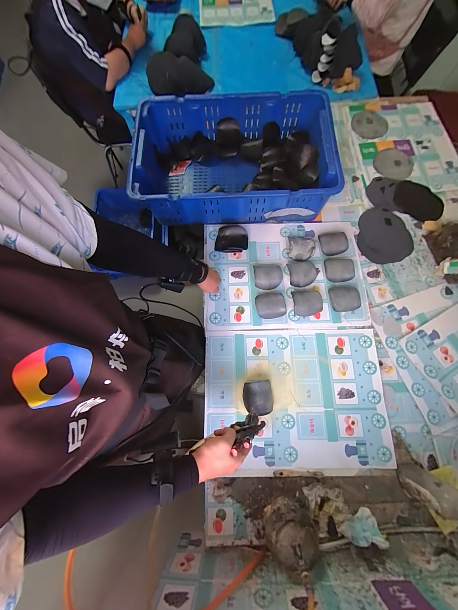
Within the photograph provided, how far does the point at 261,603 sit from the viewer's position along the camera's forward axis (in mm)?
455

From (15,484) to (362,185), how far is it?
1.187 m

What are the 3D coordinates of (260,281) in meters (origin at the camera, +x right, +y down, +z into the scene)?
(0.106, -0.079, 0.754)

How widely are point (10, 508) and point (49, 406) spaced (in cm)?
9.0

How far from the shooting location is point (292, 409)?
26.16 inches

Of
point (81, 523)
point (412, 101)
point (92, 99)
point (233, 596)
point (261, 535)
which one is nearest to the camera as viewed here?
point (81, 523)

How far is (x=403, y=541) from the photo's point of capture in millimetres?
575

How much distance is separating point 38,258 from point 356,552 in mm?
913

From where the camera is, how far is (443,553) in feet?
1.791

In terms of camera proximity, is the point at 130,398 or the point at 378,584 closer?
the point at 130,398

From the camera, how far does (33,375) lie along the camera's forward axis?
0.727 ft

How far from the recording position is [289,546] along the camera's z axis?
1.560ft

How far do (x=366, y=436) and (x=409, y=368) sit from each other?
250 millimetres

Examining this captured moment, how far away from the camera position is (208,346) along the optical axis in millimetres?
719

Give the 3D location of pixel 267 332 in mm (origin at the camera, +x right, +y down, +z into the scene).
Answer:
(126, 92, 728)

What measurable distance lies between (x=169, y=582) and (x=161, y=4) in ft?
8.172

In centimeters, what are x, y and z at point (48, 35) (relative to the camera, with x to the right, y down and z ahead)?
(-85.9, -128.3, 105.4)

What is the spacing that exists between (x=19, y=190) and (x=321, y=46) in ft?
5.042

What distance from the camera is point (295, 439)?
25.43 inches

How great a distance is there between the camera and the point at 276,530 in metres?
0.494

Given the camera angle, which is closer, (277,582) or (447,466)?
(277,582)

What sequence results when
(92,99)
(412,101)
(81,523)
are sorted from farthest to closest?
1. (92,99)
2. (412,101)
3. (81,523)

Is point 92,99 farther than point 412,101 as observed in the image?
Yes
